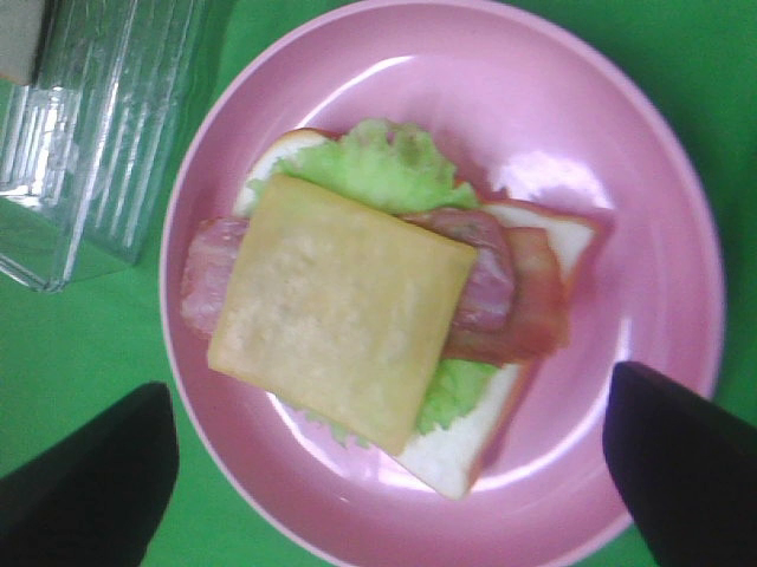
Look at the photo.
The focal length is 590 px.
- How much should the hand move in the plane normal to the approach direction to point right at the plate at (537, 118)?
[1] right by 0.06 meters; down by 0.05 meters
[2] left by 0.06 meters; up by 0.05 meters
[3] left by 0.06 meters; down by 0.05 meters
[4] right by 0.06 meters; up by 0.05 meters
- [4] right by 0.06 meters; up by 0.05 meters
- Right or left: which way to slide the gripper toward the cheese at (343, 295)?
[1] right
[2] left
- [2] left
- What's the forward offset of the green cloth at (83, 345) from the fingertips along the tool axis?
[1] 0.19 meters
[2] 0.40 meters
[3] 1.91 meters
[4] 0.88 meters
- [1] 0.19 meters
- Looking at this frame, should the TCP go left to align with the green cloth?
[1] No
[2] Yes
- [2] Yes
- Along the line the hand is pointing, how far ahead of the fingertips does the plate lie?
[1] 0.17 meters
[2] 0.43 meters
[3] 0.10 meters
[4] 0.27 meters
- [3] 0.10 meters
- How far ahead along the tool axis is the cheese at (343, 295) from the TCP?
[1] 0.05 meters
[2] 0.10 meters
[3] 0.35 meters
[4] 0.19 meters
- [2] 0.10 meters
